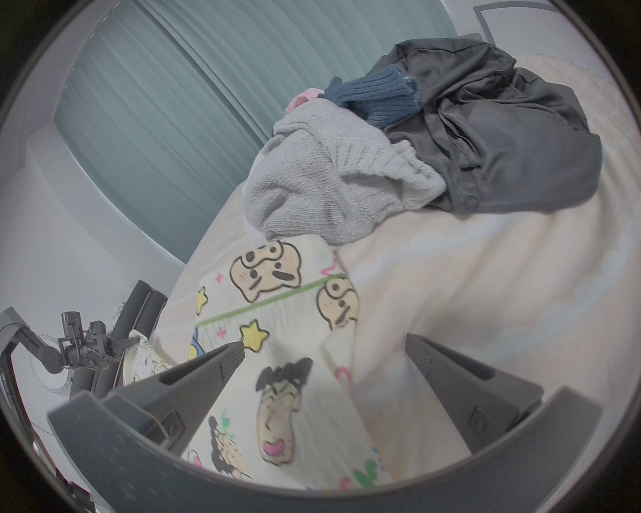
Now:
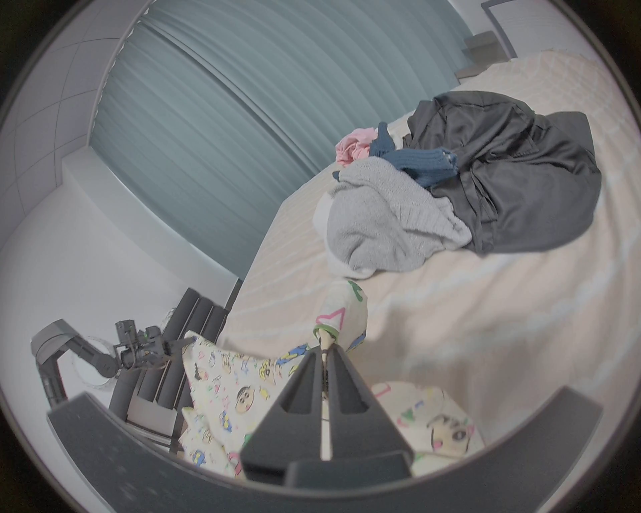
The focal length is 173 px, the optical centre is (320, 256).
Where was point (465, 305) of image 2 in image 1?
[443, 290]
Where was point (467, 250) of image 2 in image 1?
[439, 211]
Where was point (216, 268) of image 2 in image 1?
[169, 259]
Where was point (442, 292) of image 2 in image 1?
[401, 269]
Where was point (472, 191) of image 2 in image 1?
[442, 133]
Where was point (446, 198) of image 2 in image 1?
[405, 141]
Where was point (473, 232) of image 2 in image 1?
[448, 179]
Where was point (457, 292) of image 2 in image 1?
[427, 269]
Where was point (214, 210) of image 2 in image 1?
[167, 195]
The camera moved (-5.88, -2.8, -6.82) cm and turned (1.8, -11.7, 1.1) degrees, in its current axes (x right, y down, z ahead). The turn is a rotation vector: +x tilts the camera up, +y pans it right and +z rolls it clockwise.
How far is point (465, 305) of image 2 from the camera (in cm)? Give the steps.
Same point in image 1: (443, 290)
Lens distortion: too large to triangulate
Depth: about 13.3 cm
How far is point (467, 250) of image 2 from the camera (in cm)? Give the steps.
Same point in image 1: (439, 211)
Lens distortion: too large to triangulate
Depth: about 16.4 cm
